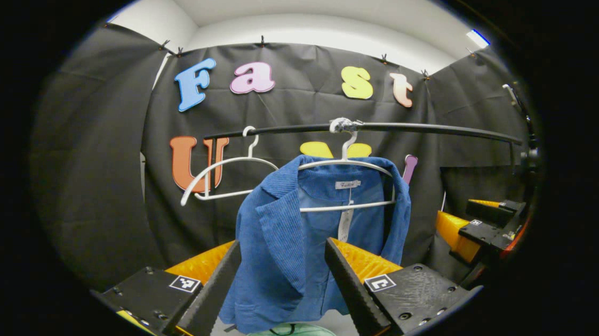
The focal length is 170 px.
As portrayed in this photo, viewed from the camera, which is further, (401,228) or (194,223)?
(194,223)

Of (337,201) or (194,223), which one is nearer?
(337,201)

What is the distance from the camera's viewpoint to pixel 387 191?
0.313 m

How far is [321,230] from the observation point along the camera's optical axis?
11.89 inches

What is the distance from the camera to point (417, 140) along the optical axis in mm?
713

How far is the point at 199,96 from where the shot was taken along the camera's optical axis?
639 mm

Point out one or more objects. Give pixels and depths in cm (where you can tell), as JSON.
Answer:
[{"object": "blue corduroy jacket", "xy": [286, 250]}, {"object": "white hanger", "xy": [345, 162]}, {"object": "black rail", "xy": [424, 129], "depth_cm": 22.8}]

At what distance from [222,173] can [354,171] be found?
1.834 ft

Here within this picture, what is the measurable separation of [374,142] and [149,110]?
114.6cm

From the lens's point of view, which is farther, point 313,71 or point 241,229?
point 313,71

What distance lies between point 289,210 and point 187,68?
0.976m

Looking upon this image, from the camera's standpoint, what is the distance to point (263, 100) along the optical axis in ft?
2.265

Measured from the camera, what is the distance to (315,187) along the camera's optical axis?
0.301m

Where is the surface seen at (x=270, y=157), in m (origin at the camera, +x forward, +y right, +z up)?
(0.694, -0.121, 0.048)

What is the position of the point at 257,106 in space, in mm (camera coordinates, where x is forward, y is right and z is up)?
(687, -178, 307)

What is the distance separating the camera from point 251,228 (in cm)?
24.4

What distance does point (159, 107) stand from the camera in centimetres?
58.5

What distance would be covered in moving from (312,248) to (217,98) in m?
0.763
